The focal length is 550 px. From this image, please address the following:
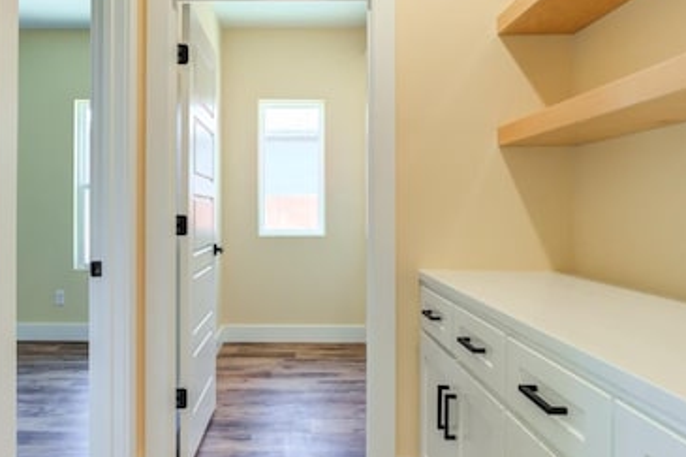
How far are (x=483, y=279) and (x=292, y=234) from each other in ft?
9.22

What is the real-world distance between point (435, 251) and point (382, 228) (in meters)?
0.24

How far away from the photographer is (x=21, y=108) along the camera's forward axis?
4.40 meters

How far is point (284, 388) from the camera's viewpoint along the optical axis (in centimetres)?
346

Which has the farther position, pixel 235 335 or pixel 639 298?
pixel 235 335

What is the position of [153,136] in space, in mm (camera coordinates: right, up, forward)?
(-750, 364, 2090)

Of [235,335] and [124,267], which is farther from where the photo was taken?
[235,335]

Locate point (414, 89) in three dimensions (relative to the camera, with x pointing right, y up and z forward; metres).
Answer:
(0.28, 0.56, 2.21)

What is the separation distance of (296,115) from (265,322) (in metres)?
1.78

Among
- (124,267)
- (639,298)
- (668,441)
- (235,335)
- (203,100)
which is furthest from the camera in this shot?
(235,335)

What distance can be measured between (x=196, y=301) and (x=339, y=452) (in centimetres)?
96

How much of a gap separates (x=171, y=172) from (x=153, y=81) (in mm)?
361

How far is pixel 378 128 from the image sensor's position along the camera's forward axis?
2187mm

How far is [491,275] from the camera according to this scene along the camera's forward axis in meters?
2.13

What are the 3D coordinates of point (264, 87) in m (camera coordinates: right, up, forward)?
(-0.68, 1.20, 4.56)

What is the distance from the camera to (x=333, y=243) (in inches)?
184

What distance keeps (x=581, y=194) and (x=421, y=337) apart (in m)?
0.84

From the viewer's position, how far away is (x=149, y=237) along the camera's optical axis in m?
2.10

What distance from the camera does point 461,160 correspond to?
7.35 ft

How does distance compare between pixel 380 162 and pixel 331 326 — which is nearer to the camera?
pixel 380 162

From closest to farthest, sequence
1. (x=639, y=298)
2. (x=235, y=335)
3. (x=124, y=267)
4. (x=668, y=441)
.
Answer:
1. (x=668, y=441)
2. (x=639, y=298)
3. (x=124, y=267)
4. (x=235, y=335)

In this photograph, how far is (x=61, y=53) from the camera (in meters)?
4.49

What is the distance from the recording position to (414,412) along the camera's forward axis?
2.25m
